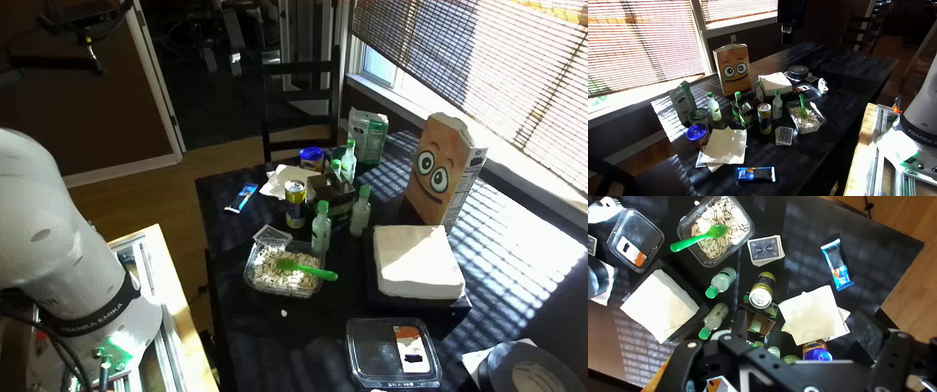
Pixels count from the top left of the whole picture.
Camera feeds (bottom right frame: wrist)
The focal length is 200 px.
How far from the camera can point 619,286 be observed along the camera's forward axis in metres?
0.708

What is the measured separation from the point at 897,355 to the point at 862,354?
0.750 m

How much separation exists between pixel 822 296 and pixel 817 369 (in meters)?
0.559

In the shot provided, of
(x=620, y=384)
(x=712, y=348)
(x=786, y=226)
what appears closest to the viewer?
(x=712, y=348)

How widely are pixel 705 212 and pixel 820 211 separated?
30.4 cm

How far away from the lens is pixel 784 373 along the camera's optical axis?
81 millimetres

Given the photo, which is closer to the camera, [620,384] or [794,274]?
[794,274]

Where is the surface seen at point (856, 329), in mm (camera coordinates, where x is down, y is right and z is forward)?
(27, 73, 159)

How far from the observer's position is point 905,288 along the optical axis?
4.504 ft

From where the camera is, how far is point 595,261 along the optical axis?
2.120 feet

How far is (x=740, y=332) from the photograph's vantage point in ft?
0.411

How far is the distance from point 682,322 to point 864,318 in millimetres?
587

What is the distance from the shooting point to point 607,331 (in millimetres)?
800

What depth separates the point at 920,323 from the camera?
57.60 inches

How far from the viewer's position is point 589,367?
90.3 centimetres

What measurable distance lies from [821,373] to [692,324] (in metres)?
0.671

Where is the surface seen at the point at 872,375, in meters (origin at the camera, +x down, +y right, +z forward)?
(0.032, 0.043, 0.080)

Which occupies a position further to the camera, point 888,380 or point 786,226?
point 786,226

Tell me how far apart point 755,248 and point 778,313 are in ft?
0.764

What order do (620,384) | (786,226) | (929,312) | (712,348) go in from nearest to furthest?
(712,348), (786,226), (620,384), (929,312)

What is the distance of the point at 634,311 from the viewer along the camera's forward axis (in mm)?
629

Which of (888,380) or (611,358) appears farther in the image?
(611,358)

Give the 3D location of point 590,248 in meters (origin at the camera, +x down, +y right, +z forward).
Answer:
(-0.156, -0.569, 0.658)
